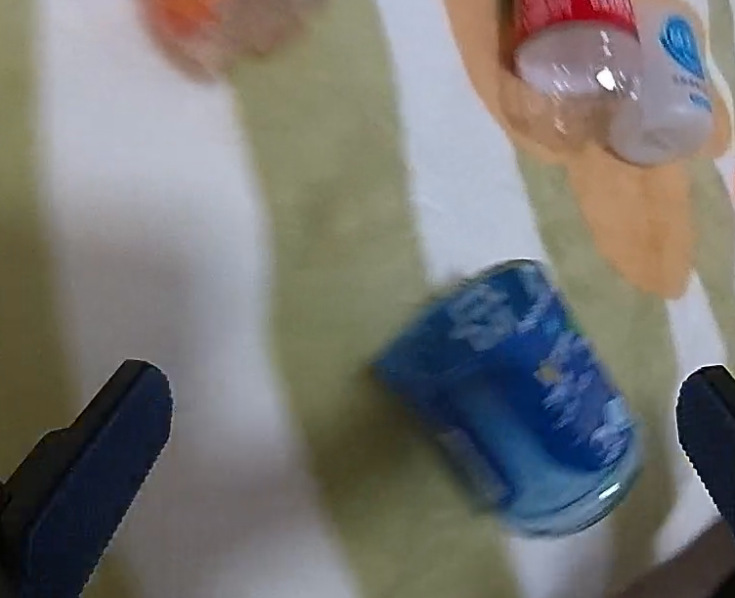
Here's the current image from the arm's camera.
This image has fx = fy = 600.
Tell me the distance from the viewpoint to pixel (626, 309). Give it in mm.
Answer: 310 millimetres
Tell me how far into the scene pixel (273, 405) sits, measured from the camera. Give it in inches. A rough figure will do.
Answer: 8 inches
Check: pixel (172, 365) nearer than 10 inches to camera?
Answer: Yes
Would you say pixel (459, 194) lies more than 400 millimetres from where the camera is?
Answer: No
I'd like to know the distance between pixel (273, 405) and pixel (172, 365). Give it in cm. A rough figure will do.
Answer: 4 centimetres
